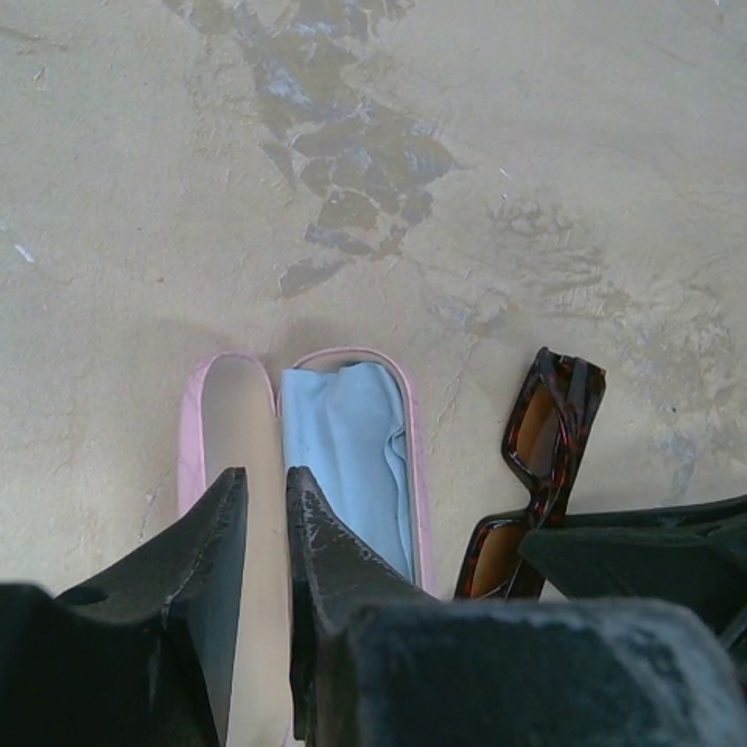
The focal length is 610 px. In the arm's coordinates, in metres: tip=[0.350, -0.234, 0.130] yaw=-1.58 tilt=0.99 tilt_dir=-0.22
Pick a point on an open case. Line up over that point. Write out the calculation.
Open case: pixel (231, 428)
Going straight down, the gripper lands at: (196, 469)
Error right in the image ~ 0.014 m
Error up in the image ~ 0.016 m
Image right, in the arm's axes = (cos(yaw), sin(yaw)) = (cos(-1.58), sin(-1.58)) = (-0.009, -1.000)
Image up, in the arm's axes = (-sin(yaw), cos(yaw)) = (1.000, -0.009)
Move = error right * image right + error up * image up = 0.014 * (-0.009, -1.000) + 0.016 * (1.000, -0.009) = (0.016, -0.014) m
Target = tip + move = (0.350, -0.234) + (0.016, -0.014) = (0.366, -0.248) m
Distance to move = sqrt(0.016**2 + (-0.014)**2) = 0.021 m
Lined up already (within 0.02 m)? 0.021 >= 0.02, so no
